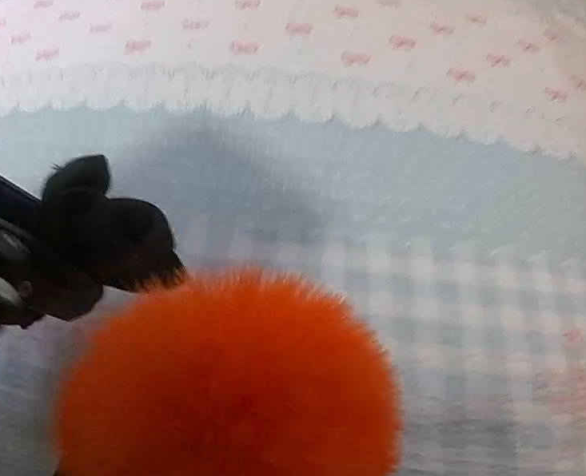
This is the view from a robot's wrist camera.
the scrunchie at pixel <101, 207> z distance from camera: 106 millimeters.
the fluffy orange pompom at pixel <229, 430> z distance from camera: 66 millimeters.
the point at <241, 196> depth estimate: 196 millimeters.
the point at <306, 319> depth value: 79 millimeters.
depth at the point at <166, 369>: 70 millimeters.
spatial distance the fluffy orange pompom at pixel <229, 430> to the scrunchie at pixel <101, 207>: 64 millimeters.
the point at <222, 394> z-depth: 68 millimeters.
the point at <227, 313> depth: 77 millimeters.
